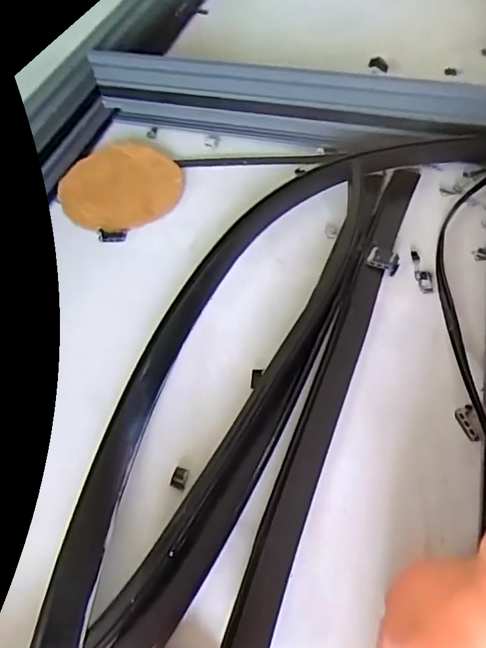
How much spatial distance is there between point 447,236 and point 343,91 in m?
0.219

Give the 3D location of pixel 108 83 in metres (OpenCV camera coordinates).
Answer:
(-0.185, -0.332, 0.706)

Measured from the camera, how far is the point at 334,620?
0.347 m

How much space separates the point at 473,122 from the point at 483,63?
268 mm

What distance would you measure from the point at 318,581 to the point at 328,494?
0.065 meters

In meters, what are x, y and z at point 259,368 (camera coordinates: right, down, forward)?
(0.015, 0.041, 0.466)

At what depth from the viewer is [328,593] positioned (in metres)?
0.357

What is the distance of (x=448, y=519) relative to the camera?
0.382 meters

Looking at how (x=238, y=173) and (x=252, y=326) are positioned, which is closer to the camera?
(x=252, y=326)

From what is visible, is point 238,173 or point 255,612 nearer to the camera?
point 255,612

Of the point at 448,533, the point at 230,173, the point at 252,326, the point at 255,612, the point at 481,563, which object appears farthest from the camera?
the point at 230,173

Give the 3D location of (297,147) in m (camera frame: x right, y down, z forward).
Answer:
(0.072, -0.231, 0.668)

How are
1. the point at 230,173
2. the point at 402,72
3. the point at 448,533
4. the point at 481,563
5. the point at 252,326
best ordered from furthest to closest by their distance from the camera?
the point at 402,72 > the point at 230,173 > the point at 252,326 > the point at 448,533 > the point at 481,563

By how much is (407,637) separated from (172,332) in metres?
0.301

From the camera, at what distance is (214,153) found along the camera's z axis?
0.673m

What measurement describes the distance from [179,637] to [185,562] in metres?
0.047

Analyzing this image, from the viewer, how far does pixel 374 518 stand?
1.280ft

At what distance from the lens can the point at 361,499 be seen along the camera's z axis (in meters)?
0.401

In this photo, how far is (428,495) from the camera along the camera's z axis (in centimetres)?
39.7

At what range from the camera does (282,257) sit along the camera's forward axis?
55.3 cm

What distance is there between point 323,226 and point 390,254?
3.39 inches

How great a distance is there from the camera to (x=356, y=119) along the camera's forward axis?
0.639 m
